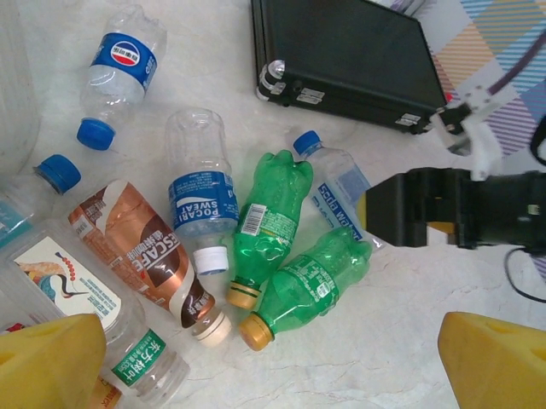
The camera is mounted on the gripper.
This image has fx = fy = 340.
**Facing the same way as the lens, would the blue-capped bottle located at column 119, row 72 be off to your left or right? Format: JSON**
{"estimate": "left"}

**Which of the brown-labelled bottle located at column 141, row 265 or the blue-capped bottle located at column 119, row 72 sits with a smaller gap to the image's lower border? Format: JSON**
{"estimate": "the brown-labelled bottle"}

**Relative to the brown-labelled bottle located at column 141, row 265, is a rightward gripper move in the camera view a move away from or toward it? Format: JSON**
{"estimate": "away from"}

